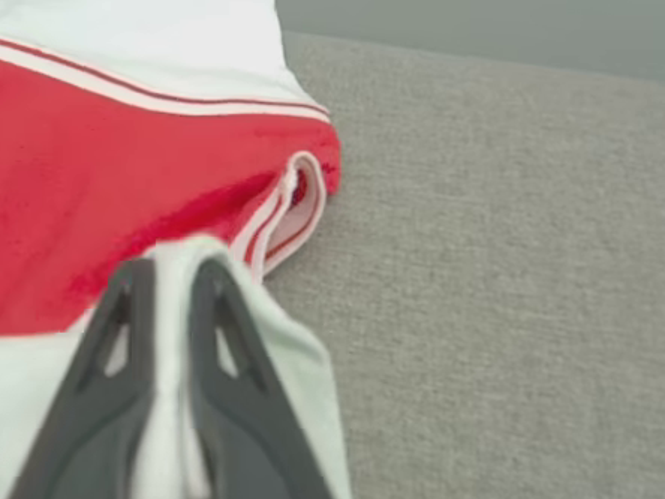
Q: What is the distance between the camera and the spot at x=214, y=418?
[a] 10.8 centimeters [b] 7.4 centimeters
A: b
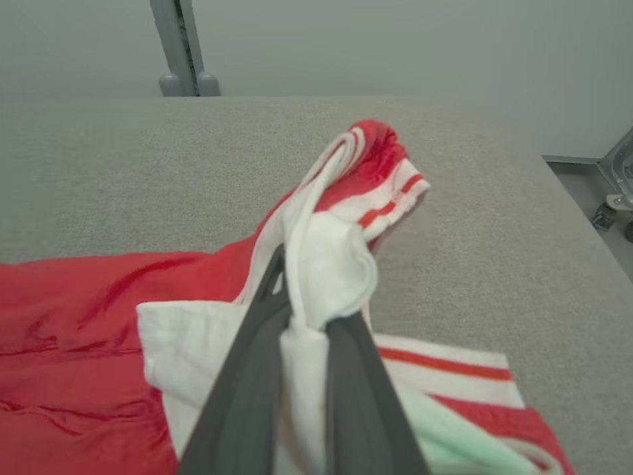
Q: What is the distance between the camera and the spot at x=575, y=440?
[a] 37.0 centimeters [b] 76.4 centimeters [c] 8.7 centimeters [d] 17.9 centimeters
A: d
